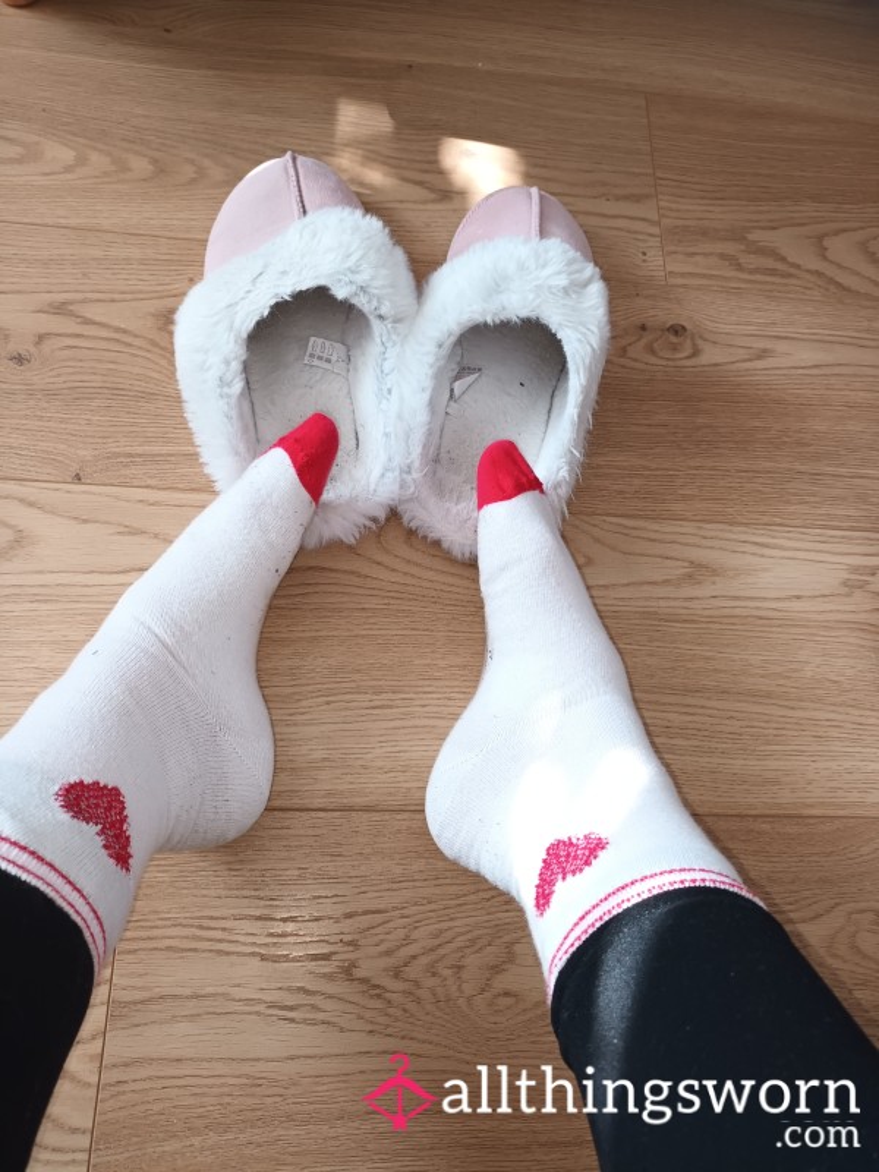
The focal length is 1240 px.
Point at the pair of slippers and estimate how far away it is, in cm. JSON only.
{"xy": [391, 349], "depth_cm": 76.5}
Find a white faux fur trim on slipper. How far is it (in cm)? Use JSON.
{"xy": [248, 302], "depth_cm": 73.8}
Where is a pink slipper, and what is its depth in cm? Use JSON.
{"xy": [298, 334], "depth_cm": 79.6}
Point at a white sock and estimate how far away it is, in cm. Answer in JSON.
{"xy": [554, 744], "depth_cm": 67.0}
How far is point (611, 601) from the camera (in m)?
0.78
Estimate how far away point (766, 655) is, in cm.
78.4
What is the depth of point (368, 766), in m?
0.74
